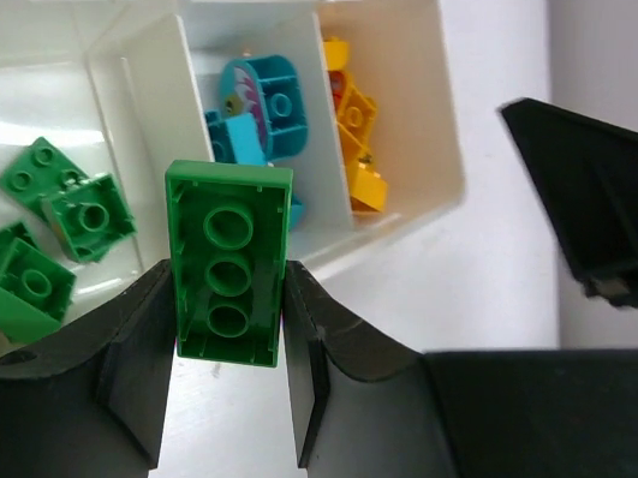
The green brick at pixel (227, 209) is roughly 3 centimeters across.
The distance from the camera to the green brick at pixel (227, 209) is 12 centimeters.
